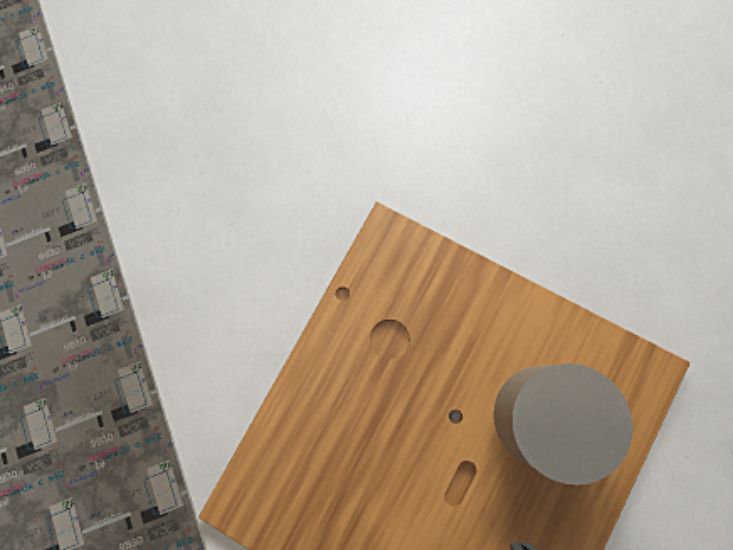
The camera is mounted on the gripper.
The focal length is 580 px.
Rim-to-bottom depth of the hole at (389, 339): 0.5 centimetres
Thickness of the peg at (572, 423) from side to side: 5.4 centimetres
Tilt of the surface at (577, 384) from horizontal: 0 degrees
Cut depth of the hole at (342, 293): 0.5 centimetres
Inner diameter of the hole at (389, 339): 2.3 centimetres
